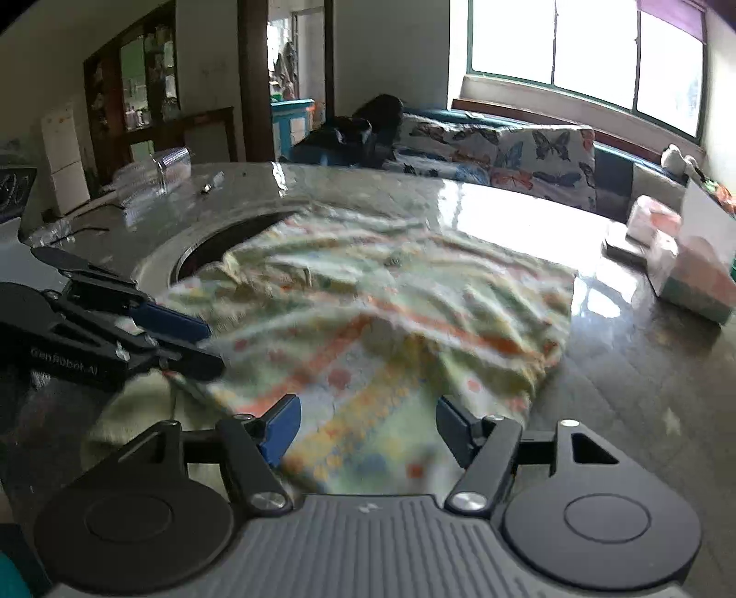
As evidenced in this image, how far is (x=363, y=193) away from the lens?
0.495m

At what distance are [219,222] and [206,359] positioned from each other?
0.310 metres

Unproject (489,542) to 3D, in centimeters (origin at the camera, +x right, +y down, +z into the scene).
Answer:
(1.9, 3.4, 4.2)

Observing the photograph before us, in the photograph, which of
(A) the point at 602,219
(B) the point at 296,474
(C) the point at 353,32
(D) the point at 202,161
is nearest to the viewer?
(B) the point at 296,474

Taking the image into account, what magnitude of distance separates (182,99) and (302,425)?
3.452 m

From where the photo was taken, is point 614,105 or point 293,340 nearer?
point 293,340

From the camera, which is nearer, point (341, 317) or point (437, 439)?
point (437, 439)

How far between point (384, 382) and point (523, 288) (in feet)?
0.557

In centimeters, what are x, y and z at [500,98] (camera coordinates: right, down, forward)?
(97.8, -162.6, 201.0)

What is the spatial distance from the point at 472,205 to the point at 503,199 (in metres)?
0.077

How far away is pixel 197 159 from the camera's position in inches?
105.11

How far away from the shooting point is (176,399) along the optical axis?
0.172m

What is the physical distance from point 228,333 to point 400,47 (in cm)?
220.7

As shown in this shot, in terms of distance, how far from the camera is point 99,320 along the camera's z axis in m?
0.130

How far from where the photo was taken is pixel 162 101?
2217 millimetres

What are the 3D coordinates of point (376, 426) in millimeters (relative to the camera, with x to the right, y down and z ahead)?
(4, 54, 164)

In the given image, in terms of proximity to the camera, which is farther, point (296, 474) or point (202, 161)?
point (202, 161)

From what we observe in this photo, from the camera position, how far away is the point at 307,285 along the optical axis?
0.941 ft

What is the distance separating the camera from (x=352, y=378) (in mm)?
189

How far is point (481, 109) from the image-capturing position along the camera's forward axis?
187.2cm

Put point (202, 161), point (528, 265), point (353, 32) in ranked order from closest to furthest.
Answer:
point (528, 265)
point (353, 32)
point (202, 161)

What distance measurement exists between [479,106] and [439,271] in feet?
7.160

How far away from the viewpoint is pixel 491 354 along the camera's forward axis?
0.209m
